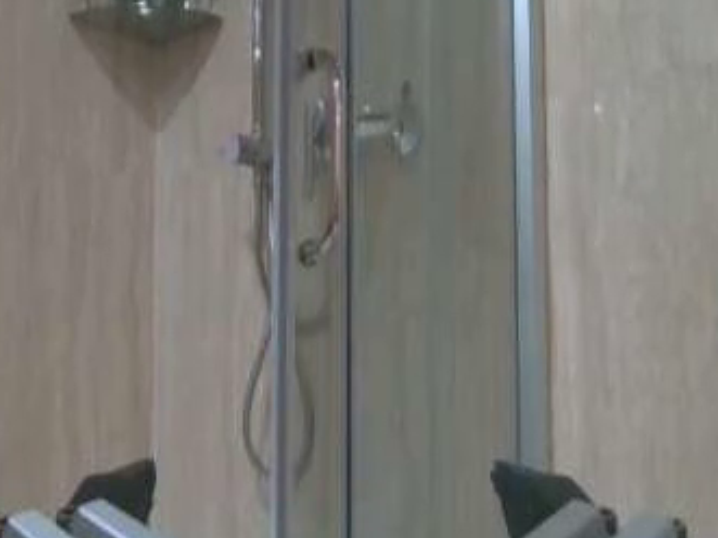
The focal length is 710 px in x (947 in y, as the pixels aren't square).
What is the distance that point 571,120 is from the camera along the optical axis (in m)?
0.924

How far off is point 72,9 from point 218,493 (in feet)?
2.489

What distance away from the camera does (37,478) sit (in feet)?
4.154

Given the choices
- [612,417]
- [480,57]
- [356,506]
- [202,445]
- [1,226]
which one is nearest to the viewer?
[612,417]

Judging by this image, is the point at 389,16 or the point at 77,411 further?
the point at 77,411

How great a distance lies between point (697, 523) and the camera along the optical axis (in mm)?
787

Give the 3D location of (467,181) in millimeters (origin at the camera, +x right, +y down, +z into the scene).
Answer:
(148, -92, 1003)

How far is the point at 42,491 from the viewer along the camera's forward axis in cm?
127.4

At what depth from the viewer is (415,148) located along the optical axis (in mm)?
1082

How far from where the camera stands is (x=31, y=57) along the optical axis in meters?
1.269

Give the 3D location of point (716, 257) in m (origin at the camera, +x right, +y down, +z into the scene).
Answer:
(0.393, -0.010, 0.823)

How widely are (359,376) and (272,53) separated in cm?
46.4

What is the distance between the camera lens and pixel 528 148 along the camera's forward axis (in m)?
0.936

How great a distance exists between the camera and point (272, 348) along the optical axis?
1239 millimetres

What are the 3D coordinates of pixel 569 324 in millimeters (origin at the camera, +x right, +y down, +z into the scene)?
(262, 52, 922)

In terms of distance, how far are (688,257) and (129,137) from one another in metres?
1.046

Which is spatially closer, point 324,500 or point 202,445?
point 324,500

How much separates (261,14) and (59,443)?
28.12 inches

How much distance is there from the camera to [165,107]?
1.458 m

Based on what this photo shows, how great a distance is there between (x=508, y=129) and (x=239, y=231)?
556 mm

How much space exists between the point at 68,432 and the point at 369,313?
0.629m

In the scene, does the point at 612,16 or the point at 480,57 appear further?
the point at 480,57

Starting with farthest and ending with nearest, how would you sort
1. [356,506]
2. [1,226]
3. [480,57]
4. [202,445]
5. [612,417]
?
1. [202,445]
2. [1,226]
3. [356,506]
4. [480,57]
5. [612,417]
